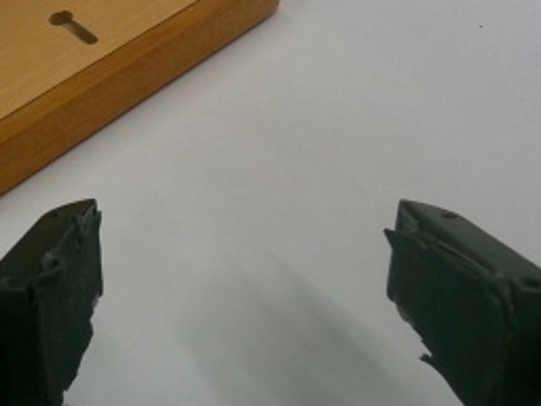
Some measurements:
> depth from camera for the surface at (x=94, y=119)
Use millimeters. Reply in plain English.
It's roughly 160 millimetres from the lens.
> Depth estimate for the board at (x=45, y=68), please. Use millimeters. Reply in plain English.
Its depth is about 155 millimetres.
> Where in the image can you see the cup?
I can't find the cup in this picture.
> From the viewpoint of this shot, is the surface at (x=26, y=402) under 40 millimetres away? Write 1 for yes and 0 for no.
0
